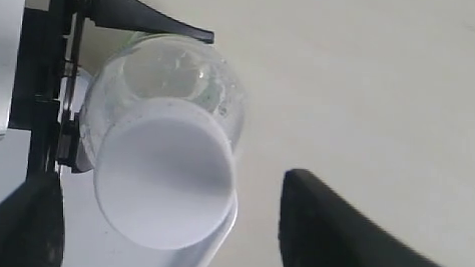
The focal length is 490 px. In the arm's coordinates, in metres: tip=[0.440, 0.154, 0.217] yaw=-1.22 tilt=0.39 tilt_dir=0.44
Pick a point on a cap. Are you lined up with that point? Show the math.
Cap: pixel (164, 184)
Spot straight below the gripper: (174, 196)
Error right in the picture: about -0.003 m
Error up in the picture: about 0.003 m
Picture right, in the arm's axes = (cos(yaw), sin(yaw)) = (cos(-1.22), sin(-1.22)) = (0.344, -0.939)
Picture up, in the arm's axes = (-sin(yaw), cos(yaw)) = (0.939, 0.344)
Move = error right * picture right + error up * picture up = -0.003 * (0.344, -0.939) + 0.003 * (0.939, 0.344) = (0.002, 0.004) m
Target = tip + move = (0.440, 0.154) + (0.002, 0.004) = (0.442, 0.158) m
Distance to move = sqrt(0.002^2 + 0.004^2) = 0.004 m
Lined up (within 0.02 m)? 0.004 < 0.02, so yes
